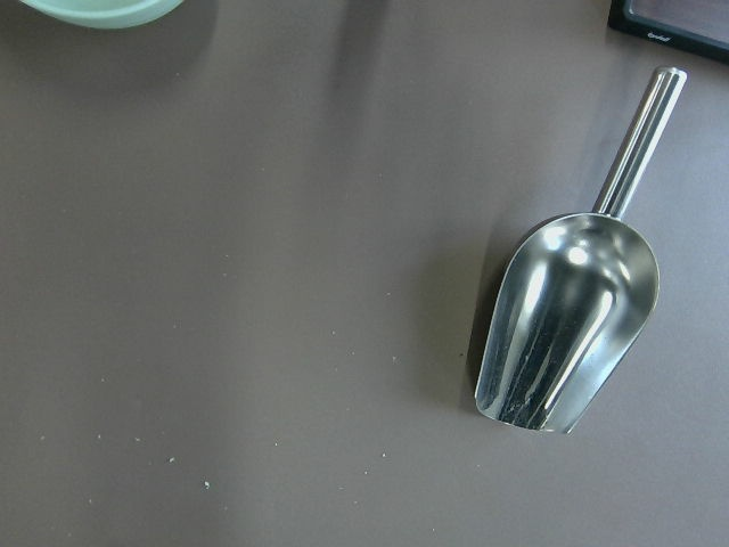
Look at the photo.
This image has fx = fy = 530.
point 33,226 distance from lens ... 12.4 inches
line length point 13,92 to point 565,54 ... 13.9 inches
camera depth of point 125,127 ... 12.7 inches
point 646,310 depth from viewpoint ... 12.8 inches
